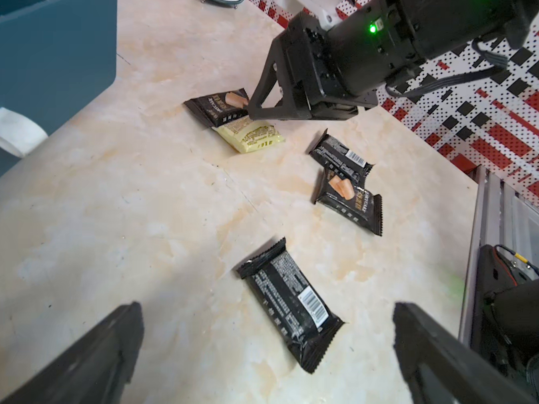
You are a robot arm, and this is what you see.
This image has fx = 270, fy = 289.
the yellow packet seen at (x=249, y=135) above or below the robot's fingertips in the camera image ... above
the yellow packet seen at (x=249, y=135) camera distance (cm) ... 29.1
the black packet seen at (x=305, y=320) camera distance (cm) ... 21.3
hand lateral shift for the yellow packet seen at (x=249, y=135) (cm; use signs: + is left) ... 1.7
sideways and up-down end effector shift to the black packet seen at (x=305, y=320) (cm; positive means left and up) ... (-3.2, -11.1)
